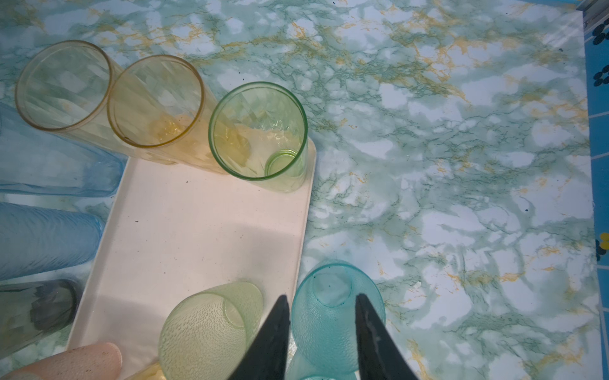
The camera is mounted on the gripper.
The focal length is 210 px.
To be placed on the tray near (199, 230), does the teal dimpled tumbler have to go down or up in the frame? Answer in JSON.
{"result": "up"}
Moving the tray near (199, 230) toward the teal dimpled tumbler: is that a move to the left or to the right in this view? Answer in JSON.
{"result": "right"}
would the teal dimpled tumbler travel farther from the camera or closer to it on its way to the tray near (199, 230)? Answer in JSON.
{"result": "farther"}
